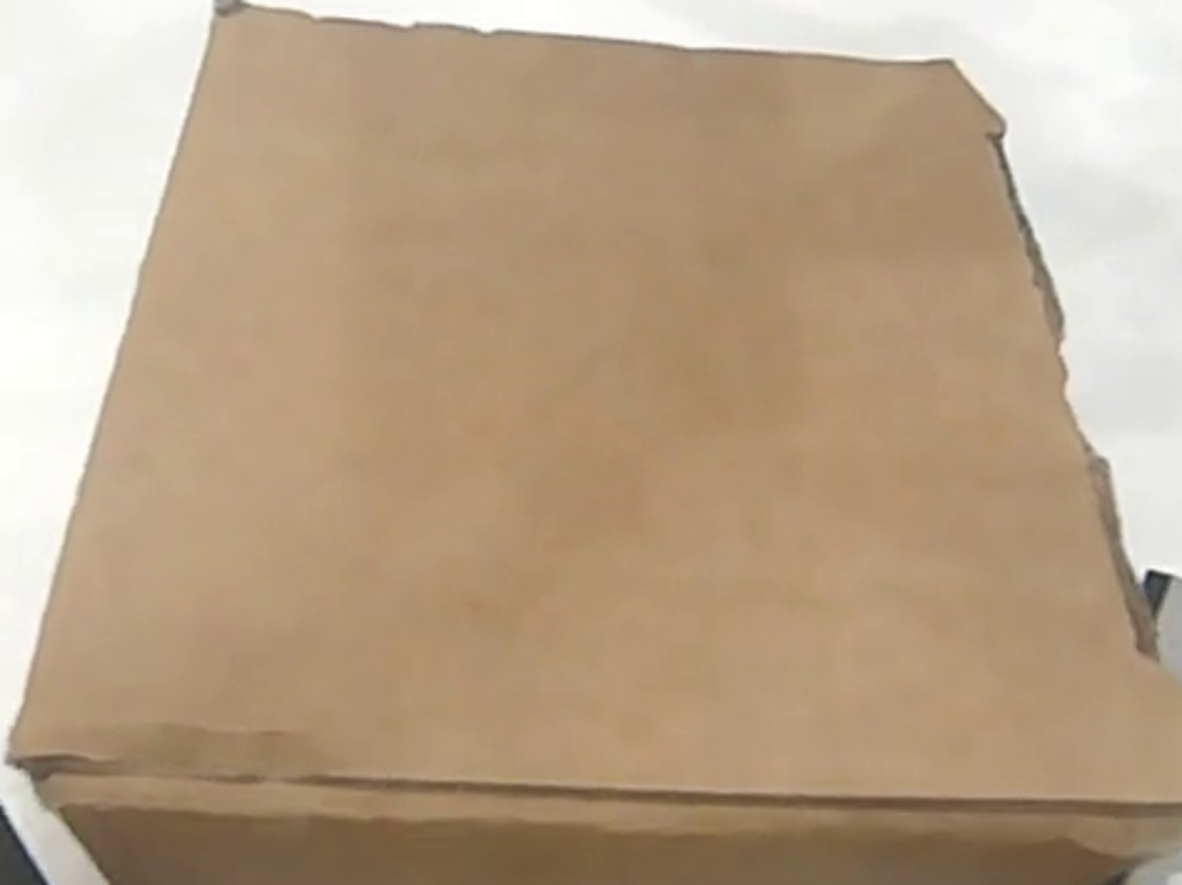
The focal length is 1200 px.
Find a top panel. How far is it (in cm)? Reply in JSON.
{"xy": [569, 497], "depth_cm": 9.2}
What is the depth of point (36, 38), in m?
0.236
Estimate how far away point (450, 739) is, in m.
0.081
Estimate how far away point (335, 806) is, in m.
0.080
